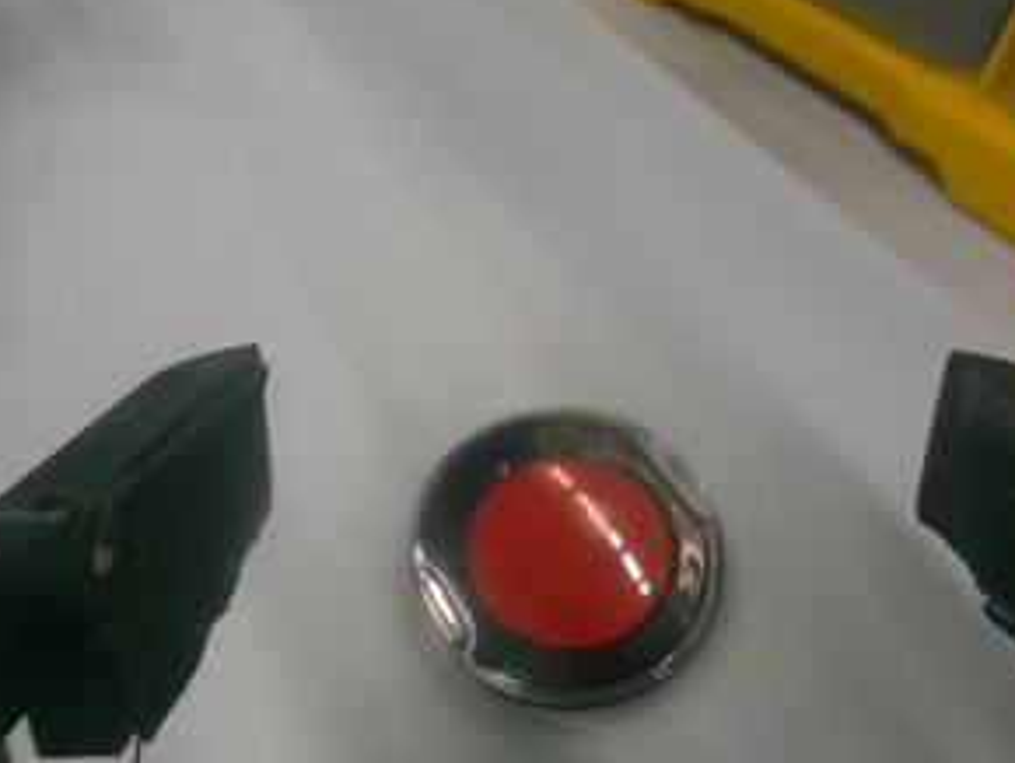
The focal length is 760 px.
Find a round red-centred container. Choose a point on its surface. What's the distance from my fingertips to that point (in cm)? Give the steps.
Where the fingertips would meet: pixel (576, 386), depth ~ 11.2 cm
Round red-centred container: pixel (565, 530), depth ~ 15.3 cm
Forward = object depth - fingertip depth = 15.3 - 11.2 = 4.1 cm
Right of the fingertips ~ 0.1 cm
Down from the fingertips ~ 3.1 cm
Distance = sqrt(forward**2 + right**2 + down**2) = sqrt(4.1**2 + 0.1**2 + 3.1**2) = 5.1 cm
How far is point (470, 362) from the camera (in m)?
0.190
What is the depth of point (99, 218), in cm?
22.7
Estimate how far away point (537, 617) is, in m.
0.142
